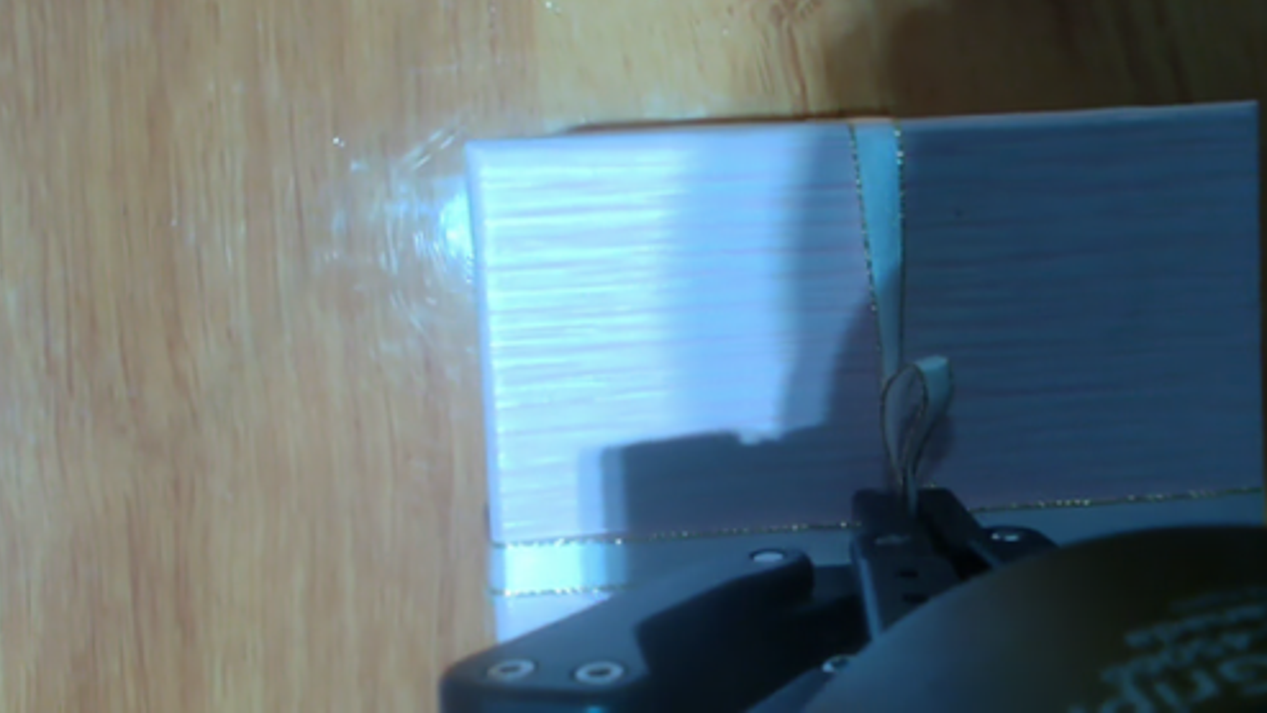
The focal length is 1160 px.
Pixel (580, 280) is 11.8 centimeters above the work surface.
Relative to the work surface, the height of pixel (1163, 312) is 11.8 centimeters.
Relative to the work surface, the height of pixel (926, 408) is 12.3 centimeters.
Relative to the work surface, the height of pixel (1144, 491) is 11.7 centimeters.
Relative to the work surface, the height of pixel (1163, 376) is 11.8 centimeters.
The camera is 30.9 centimeters above the work surface.
